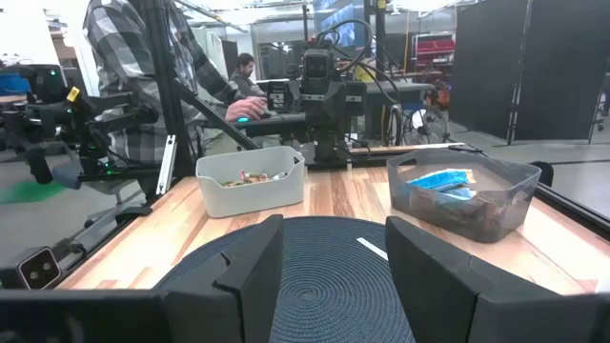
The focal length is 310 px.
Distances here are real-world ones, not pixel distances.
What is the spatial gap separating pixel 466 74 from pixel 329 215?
4.81 metres

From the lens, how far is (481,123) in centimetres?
431.6

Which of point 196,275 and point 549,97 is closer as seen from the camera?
point 196,275

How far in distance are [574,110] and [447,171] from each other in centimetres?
437.4

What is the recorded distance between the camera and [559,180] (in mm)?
2741

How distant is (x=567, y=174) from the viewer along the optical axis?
111.89 inches

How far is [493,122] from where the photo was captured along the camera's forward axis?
4.12 meters

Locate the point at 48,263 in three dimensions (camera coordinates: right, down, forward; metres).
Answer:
(-0.323, 0.112, 0.384)

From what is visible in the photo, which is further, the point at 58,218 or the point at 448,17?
the point at 448,17

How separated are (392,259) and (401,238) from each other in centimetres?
1.2

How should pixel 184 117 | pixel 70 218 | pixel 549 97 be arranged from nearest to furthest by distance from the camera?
pixel 184 117, pixel 70 218, pixel 549 97

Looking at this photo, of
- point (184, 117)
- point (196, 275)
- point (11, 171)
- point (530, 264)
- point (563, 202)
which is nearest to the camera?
point (196, 275)

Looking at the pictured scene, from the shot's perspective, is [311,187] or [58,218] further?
[58,218]

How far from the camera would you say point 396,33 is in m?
4.82

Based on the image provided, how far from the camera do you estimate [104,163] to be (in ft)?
2.67

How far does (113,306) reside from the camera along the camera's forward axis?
0.04 metres

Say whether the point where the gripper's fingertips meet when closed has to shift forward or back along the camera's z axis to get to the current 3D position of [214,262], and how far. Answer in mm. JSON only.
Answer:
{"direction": "back", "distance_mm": 39}

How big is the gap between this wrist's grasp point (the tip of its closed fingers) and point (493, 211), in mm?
381

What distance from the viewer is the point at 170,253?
45.2 cm

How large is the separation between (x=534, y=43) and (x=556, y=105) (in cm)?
78.9

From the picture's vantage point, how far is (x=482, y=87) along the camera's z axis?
4.21 meters

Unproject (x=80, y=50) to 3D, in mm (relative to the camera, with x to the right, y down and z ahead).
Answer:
(-2611, -1428, 3548)

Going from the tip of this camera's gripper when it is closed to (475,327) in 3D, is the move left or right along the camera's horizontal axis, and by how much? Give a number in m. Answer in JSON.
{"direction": "right", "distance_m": 0.022}

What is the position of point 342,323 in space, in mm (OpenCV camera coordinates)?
(37, 149, 307)

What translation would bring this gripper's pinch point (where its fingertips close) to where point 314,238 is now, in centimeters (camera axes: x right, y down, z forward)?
(0.2, 7.8, 35.4)

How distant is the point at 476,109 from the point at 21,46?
5783mm

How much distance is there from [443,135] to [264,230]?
3928mm
